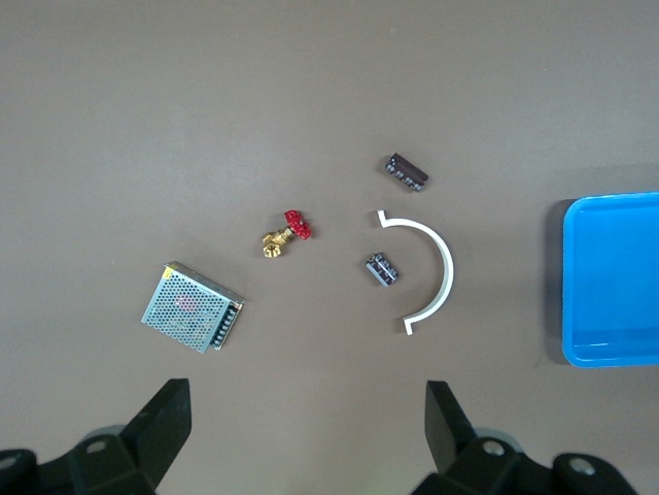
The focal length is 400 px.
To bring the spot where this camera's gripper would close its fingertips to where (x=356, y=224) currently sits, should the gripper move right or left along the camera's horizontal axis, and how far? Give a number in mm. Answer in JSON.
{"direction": "right", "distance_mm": 48}

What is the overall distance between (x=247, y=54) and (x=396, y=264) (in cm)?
39.0

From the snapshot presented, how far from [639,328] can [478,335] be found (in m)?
0.256

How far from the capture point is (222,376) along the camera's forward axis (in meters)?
0.662

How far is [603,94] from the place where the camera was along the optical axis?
0.588m

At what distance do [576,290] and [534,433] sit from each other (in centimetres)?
25.1

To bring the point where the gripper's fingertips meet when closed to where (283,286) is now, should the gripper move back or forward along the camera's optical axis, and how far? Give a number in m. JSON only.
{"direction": "forward", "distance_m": 0.475}

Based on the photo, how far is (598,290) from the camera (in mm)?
624

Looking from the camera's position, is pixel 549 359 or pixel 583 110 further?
pixel 549 359

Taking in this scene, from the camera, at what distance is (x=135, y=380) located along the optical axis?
66.7 centimetres

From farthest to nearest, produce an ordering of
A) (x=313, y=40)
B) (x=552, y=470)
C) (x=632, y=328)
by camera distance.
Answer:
(x=632, y=328)
(x=313, y=40)
(x=552, y=470)

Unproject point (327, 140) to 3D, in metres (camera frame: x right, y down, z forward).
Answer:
(-0.007, -0.169, 0.607)

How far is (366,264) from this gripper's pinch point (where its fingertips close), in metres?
0.472

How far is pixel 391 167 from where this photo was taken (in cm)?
58.7

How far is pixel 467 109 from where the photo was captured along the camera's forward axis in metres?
0.595

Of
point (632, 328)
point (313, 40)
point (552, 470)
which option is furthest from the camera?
point (632, 328)

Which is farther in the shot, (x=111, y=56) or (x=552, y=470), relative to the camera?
(x=111, y=56)

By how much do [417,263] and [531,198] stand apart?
7.89 inches

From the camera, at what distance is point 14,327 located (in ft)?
2.158

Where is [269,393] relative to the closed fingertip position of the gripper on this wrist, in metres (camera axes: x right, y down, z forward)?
(-0.096, 0.174, 0.500)

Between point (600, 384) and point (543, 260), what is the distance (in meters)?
0.232

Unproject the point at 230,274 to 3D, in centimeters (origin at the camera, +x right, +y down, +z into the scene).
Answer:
(-16.4, 3.7, 63.9)

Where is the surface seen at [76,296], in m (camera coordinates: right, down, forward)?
(-0.420, 0.073, 0.649)

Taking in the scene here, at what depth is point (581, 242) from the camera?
24.16 inches

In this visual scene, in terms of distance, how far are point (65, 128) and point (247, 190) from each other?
298mm

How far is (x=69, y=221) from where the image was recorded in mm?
633

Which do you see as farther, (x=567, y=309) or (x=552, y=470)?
(x=567, y=309)
